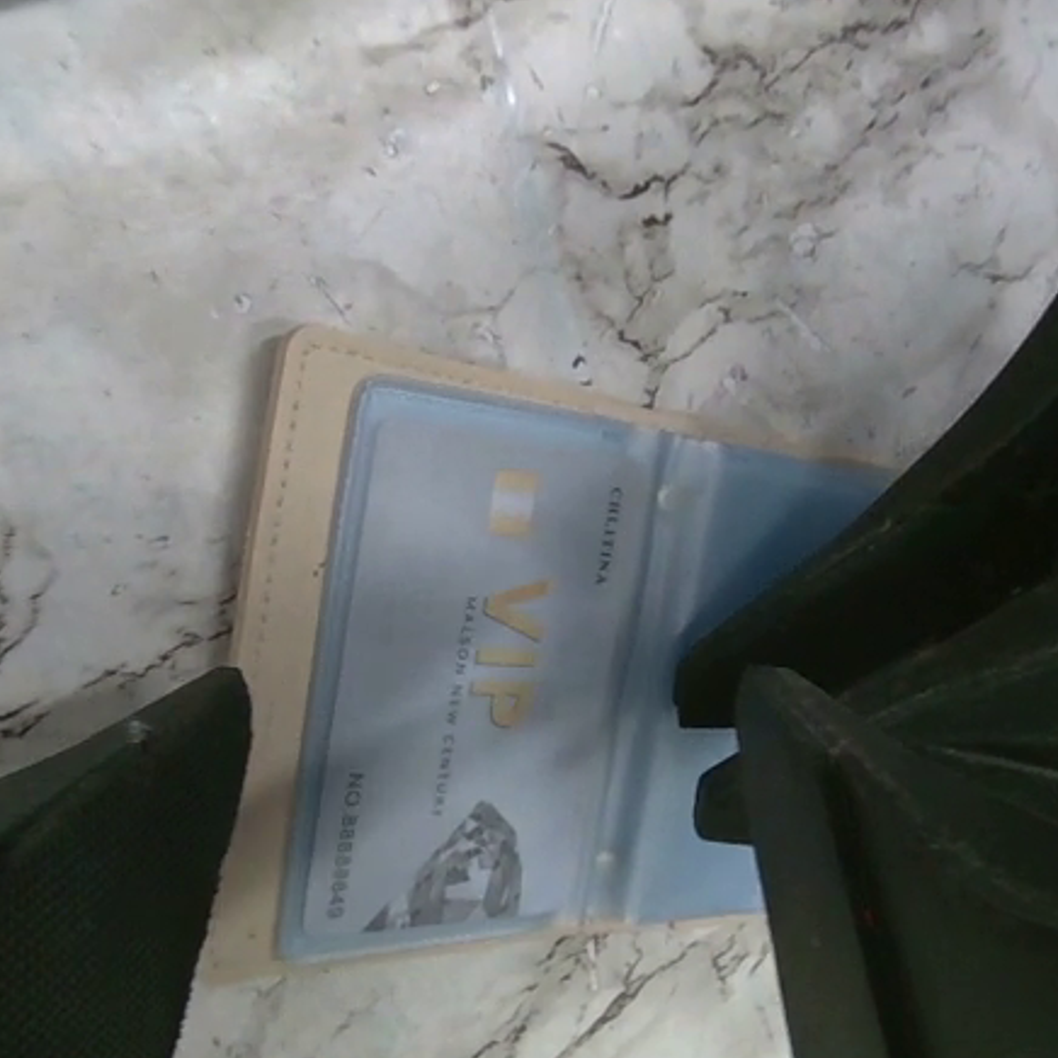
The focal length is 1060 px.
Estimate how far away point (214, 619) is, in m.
0.164
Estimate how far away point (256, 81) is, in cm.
15.4
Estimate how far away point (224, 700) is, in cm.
12.9
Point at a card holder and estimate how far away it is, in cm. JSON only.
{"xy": [559, 535], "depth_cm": 18.8}
